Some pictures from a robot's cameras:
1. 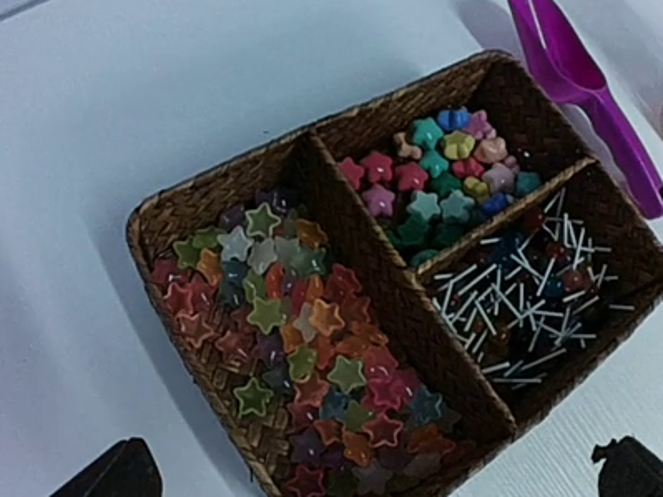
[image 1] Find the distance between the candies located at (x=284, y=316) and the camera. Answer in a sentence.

The candies located at (x=284, y=316) is at a depth of 12.5 inches.

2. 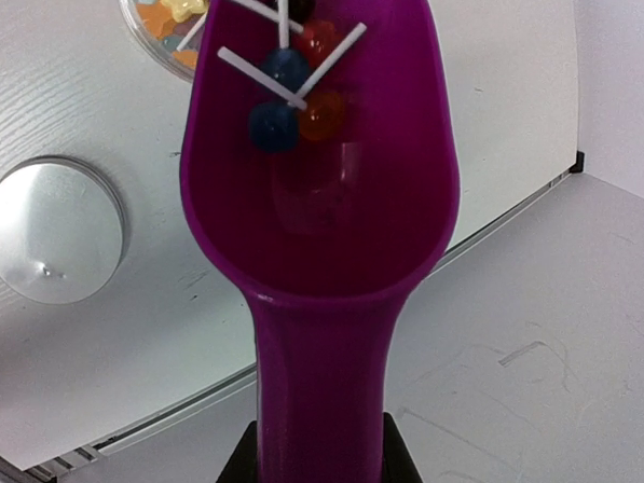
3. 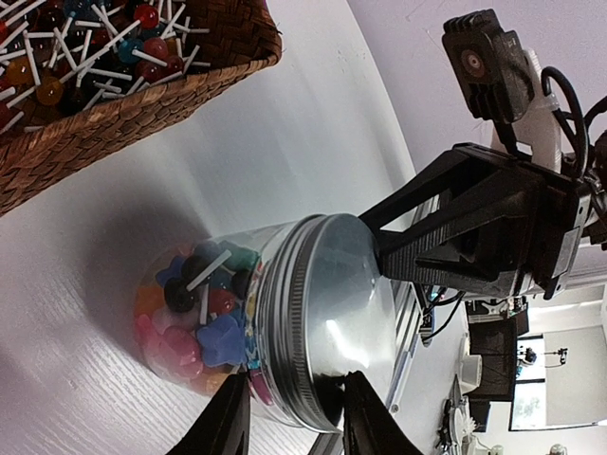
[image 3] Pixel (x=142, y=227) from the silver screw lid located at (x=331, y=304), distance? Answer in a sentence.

The segment joining pixel (x=142, y=227) and the silver screw lid located at (x=331, y=304) has a length of 4.3 inches.

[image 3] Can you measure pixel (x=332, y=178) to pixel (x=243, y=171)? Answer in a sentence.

Pixel (x=243, y=171) lies at a distance from pixel (x=332, y=178) of about 4.9 inches.

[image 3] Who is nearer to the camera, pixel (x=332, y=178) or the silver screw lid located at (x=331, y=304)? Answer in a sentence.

Comparing how far pixel (x=332, y=178) and the silver screw lid located at (x=331, y=304) are from the camera, the nearer is the silver screw lid located at (x=331, y=304).

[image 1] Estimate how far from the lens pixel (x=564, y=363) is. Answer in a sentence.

The range from the camera to pixel (x=564, y=363) is 12.5 inches.

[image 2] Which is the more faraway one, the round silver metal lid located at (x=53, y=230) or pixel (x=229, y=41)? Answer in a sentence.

Of the round silver metal lid located at (x=53, y=230) and pixel (x=229, y=41), the one farther from the camera is the round silver metal lid located at (x=53, y=230).

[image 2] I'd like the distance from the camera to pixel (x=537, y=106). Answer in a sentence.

From where the picture was taken, pixel (x=537, y=106) is about 12.5 inches away.

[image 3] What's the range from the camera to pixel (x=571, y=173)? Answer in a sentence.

Pixel (x=571, y=173) appears at a camera distance of 4.8 inches.

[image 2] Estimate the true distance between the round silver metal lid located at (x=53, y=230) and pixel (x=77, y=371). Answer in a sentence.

Taking depth into account, the round silver metal lid located at (x=53, y=230) and pixel (x=77, y=371) are 4.3 inches apart.

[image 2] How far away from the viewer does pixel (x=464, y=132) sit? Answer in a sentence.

The z-distance from the camera to pixel (x=464, y=132) is 11.1 inches.

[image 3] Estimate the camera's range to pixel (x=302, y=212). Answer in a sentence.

In camera coordinates, pixel (x=302, y=212) has a depth of 10.7 inches.

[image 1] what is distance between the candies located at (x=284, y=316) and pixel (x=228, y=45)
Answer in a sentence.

A string stretched from the candies located at (x=284, y=316) to pixel (x=228, y=45) would measure 8.1 inches.

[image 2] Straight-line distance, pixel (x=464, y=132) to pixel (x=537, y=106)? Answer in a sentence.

The Euclidean distance from pixel (x=464, y=132) to pixel (x=537, y=106) measures 4.7 inches.

